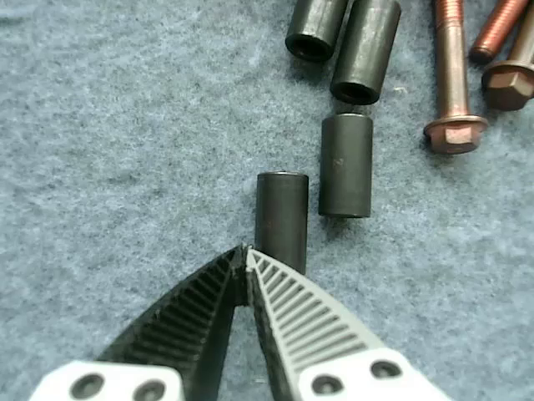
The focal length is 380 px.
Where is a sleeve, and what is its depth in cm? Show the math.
Location: (281, 219)
Edge pixels: (256, 221), (306, 223)
Size in the image = √((306 - 256)² + (223 - 221)²) = 50 px
Physical size ≈ 1.7 cm
Depth = focal length × physical size / size in the image = 380 × 1.7 / 50 = 12.9 cm
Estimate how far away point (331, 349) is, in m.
0.08
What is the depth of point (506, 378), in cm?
13.7
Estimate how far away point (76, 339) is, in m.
0.13
